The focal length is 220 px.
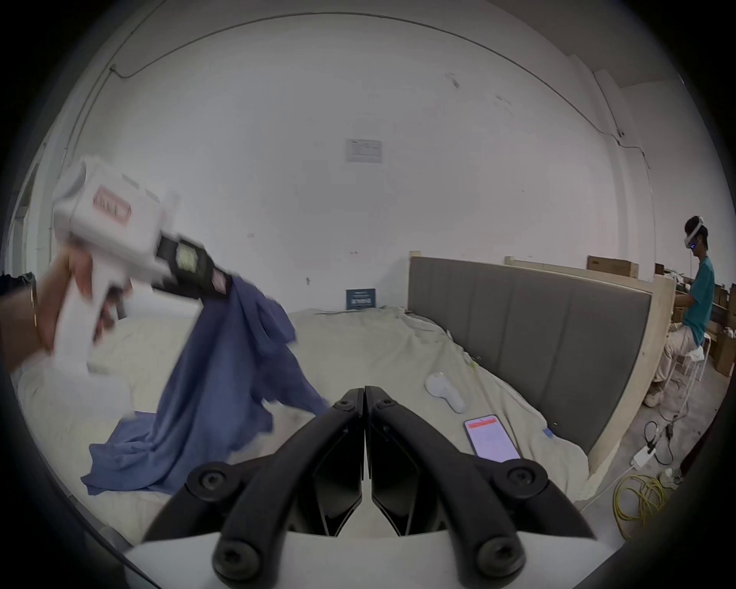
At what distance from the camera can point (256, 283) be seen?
46.08 inches

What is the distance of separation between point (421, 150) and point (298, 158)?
767 millimetres

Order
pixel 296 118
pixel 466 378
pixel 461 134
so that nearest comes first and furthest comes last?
pixel 466 378
pixel 296 118
pixel 461 134

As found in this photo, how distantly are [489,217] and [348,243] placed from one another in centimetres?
102.0

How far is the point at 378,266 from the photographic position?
50.43 inches

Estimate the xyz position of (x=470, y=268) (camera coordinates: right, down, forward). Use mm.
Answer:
(316, -81, 622)

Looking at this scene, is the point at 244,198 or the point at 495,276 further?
the point at 244,198

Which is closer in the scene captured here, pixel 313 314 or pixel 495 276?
pixel 495 276

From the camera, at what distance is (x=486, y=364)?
0.524 meters

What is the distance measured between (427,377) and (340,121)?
142.5 centimetres

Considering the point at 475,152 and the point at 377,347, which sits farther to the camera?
the point at 475,152

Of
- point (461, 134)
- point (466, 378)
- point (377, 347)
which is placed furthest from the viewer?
point (461, 134)

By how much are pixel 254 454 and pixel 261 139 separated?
1493mm

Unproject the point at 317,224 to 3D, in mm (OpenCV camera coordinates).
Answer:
(-290, -403, 1174)

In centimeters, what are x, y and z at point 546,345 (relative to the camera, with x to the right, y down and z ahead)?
(35.5, 10.0, 33.2)

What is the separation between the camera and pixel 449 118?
3.741ft

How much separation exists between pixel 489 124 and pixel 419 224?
1.114 m

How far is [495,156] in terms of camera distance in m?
1.251

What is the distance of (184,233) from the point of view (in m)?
1.021

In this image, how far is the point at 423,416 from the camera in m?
0.408

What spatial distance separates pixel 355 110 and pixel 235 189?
89.0cm

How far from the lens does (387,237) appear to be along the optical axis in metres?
1.255

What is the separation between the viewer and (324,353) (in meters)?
0.692
